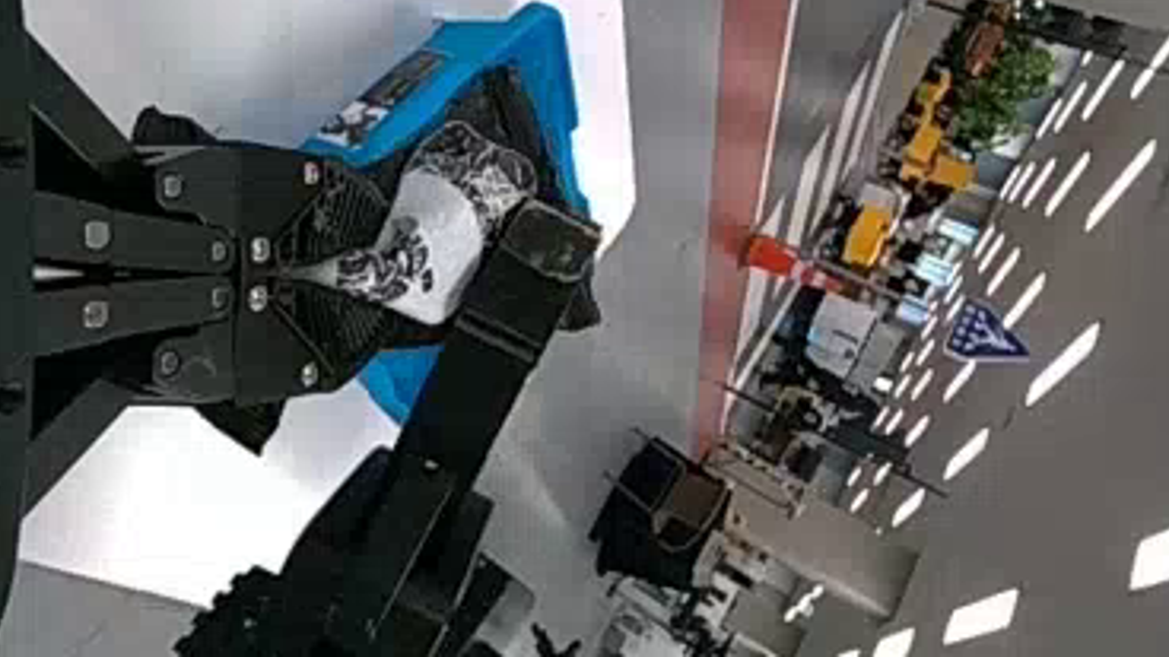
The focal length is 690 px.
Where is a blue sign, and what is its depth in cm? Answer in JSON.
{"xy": [983, 341], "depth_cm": 431.0}
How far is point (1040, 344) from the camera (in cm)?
630.1
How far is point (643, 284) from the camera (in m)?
3.581
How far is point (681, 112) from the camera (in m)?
3.055
